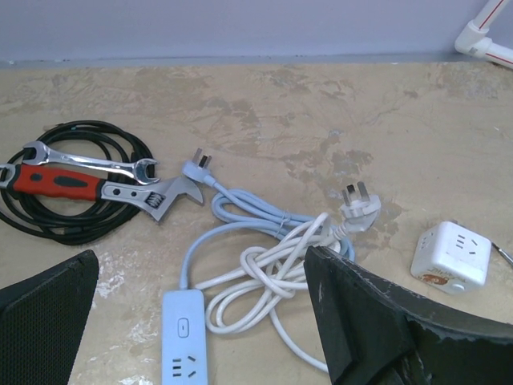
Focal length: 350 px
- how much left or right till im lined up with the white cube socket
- right by 24.7 cm
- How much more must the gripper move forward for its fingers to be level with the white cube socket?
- 10.6 cm
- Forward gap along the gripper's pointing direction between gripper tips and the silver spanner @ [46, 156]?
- 23.8 cm
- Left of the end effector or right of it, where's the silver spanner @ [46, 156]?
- left
